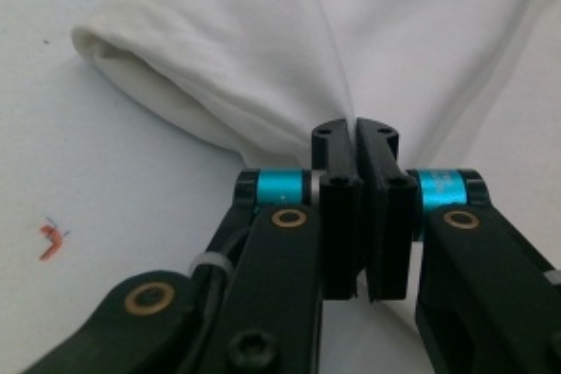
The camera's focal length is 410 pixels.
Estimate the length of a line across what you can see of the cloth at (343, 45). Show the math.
Real size: about 17.9 cm
Opposite edges: (76, 45), (501, 45)
Size in pixels = 501 - 76 = 425 px
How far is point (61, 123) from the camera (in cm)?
14.7
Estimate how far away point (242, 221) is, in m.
0.082
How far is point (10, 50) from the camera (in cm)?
16.6
